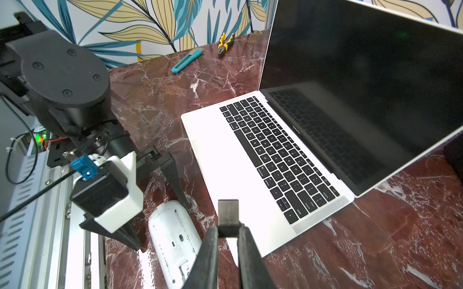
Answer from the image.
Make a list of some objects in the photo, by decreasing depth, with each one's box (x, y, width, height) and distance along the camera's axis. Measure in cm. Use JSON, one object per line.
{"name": "yellow black pliers", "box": [218, 33, 17, 25], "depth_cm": 57.7}
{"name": "teal utility knife", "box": [171, 48, 32, 25], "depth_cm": 55.8}
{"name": "silver laptop", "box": [182, 0, 281, 256], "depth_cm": 22.6}
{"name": "white computer mouse", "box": [148, 201, 54, 88], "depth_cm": 21.4}

